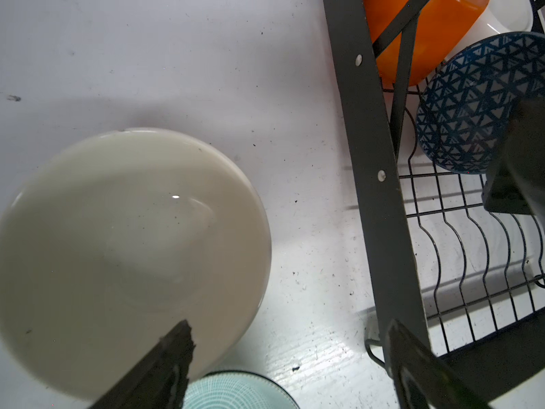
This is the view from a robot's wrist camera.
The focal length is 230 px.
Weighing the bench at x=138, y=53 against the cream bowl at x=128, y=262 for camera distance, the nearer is the cream bowl.
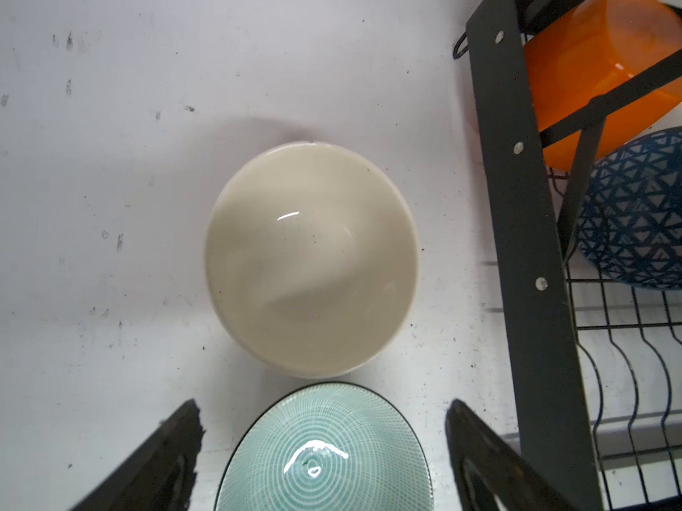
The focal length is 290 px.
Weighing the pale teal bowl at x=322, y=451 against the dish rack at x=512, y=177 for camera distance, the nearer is the pale teal bowl.
